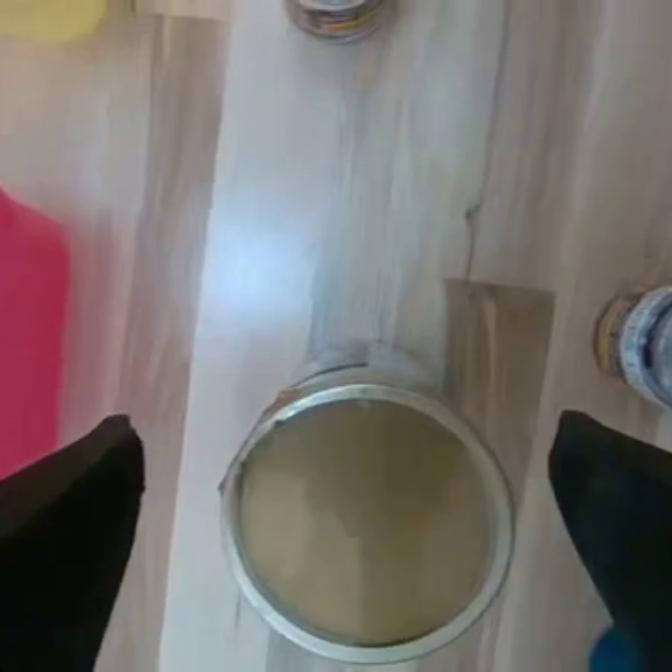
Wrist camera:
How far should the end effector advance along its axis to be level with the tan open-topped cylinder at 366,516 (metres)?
0.007 metres

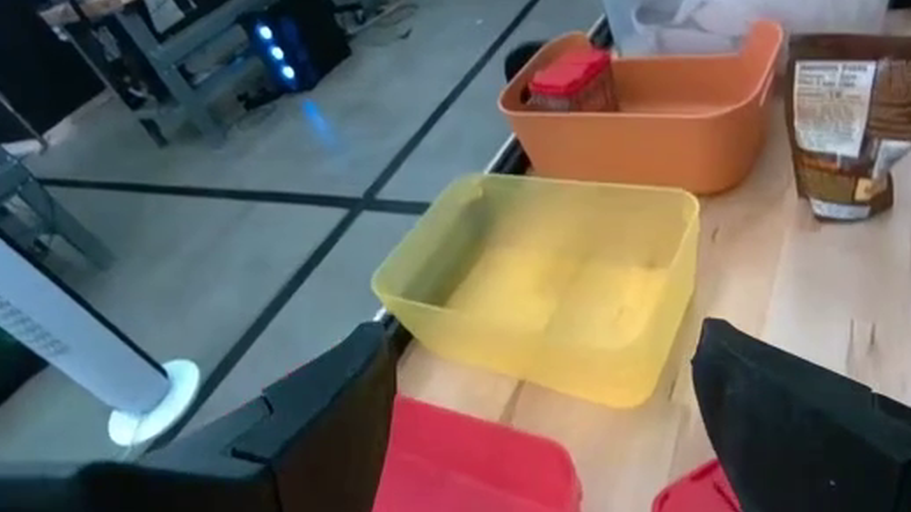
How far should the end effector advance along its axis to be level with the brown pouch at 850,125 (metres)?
0.257 metres

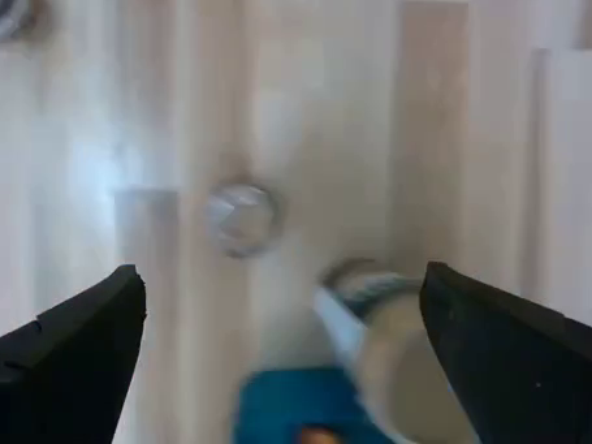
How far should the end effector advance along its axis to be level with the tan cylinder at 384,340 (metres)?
0.040 metres

